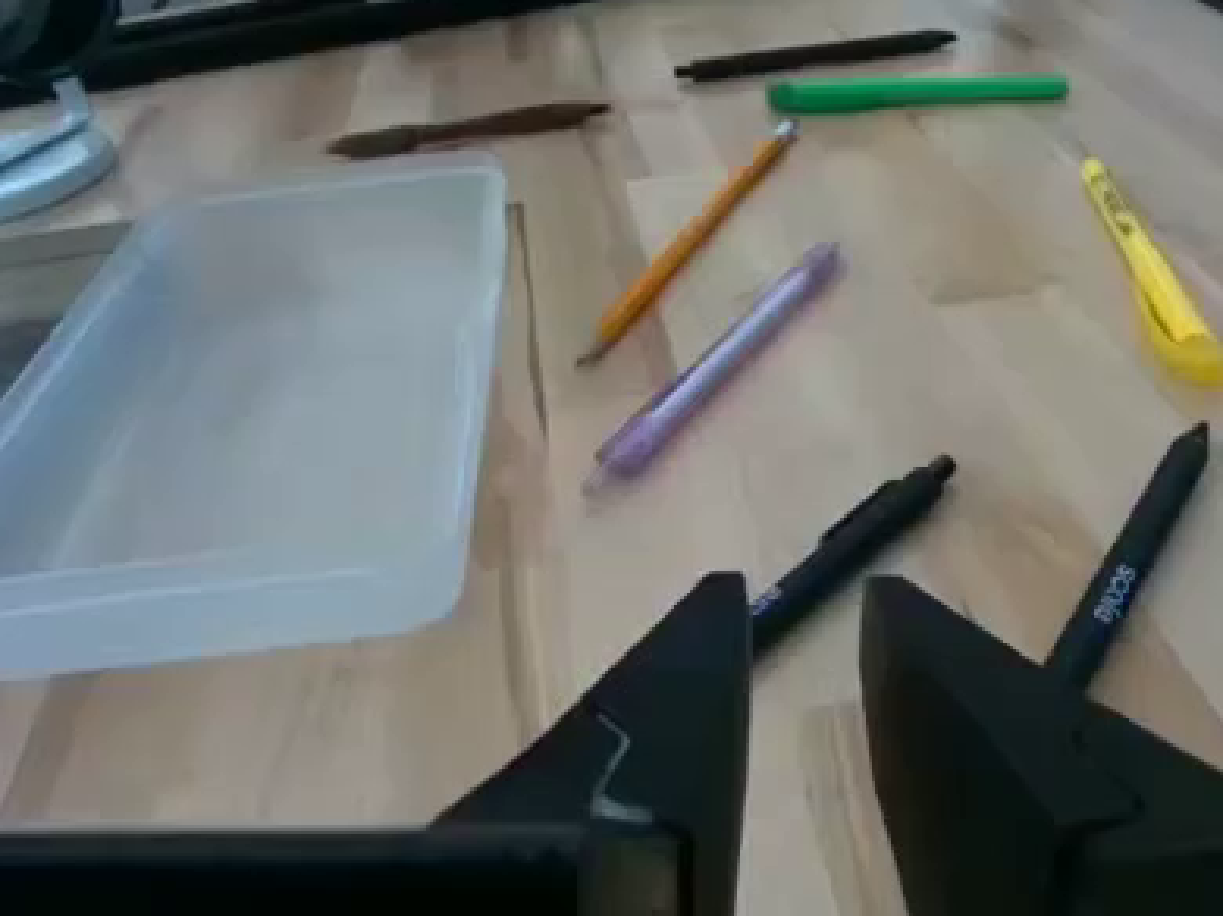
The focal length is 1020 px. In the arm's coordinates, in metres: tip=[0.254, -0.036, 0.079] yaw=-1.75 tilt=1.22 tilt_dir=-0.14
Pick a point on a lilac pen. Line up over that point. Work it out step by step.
Lilac pen: pixel (672, 409)
Spot straight below the gripper: below the image
Offset right in the image ≈ -0.035 m
Offset up in the image ≈ 0.174 m
Image right, in the arm's axes = (cos(yaw), sin(yaw)) = (cos(-1.75), sin(-1.75)) = (-0.178, -0.984)
Image up, in the arm's axes = (-sin(yaw), cos(yaw)) = (0.984, -0.178)
Move = offset right · image right + offset up · image up = -0.035 · (-0.178, -0.984) + 0.174 · (0.984, -0.178) = (0.177, 0.003) m
Target = tip + move = (0.254, -0.036) + (0.177, 0.003) = (0.431, -0.033) m
Length of the move = √(0.177² + 0.003²) = 0.177 m
Lined up to begin with (within 0.02 m)? 0.177 ≥ 0.02, so no
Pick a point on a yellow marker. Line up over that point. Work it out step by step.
Yellow marker: pixel (1186, 346)
Spot straight below the gripper: below the image
Offset right in the image ≈ 0.123 m
Offset up in the image ≈ 0.180 m
Image right, in the arm's axes = (cos(yaw), sin(yaw)) = (cos(-1.75), sin(-1.75)) = (-0.178, -0.984)
Image up, in the arm's axes = (-sin(yaw), cos(yaw)) = (0.984, -0.178)
Move = offset right · image right + offset up · image up = 0.123 · (-0.178, -0.984) + 0.180 · (0.984, -0.178) = (0.155, -0.153) m
Target = tip + move = (0.254, -0.036) + (0.155, -0.153) = (0.409, -0.189) m
Length of the move = √(0.155² + (-0.153)²) = 0.218 m
Lined up to begin with (within 0.02 m)? 0.218 ≥ 0.02, so no
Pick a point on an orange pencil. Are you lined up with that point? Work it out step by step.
Orange pencil: pixel (622, 315)
Spot straight below the gripper: below the image
Offset right in the image ≈ -0.055 m
Offset up in the image ≈ 0.234 m
Image right, in the arm's axes = (cos(yaw), sin(yaw)) = (cos(-1.75), sin(-1.75)) = (-0.178, -0.984)
Image up, in the arm's axes = (-sin(yaw), cos(yaw)) = (0.984, -0.178)
Move = offset right · image right + offset up · image up = -0.055 · (-0.178, -0.984) + 0.234 · (0.984, -0.178) = (0.240, 0.012) m
Target = tip + move = (0.254, -0.036) + (0.240, 0.012) = (0.494, -0.024) m
Length of the move = √(0.240² + 0.012²) = 0.240 m
Lined up (within 0.02 m)? 0.240 ≥ 0.02, so no
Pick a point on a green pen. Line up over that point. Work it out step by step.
Green pen: pixel (851, 95)
Spot straight below the gripper: below the image
Offset right in the image ≈ 0.046 m
Offset up in the image ≈ 0.410 m
Image right, in the arm's axes = (cos(yaw), sin(yaw)) = (cos(-1.75), sin(-1.75)) = (-0.178, -0.984)
Image up, in the arm's axes = (-sin(yaw), cos(yaw)) = (0.984, -0.178)
Move = offset right · image right + offset up · image up = 0.046 · (-0.178, -0.984) + 0.410 · (0.984, -0.178) = (0.395, -0.118) m
Target = tip + move = (0.254, -0.036) + (0.395, -0.118) = (0.649, -0.154) m
Length of the move = √(0.395² + (-0.118)²) = 0.412 m
Lined up to begin with (within 0.02 m)? 0.412 ≥ 0.02, so no
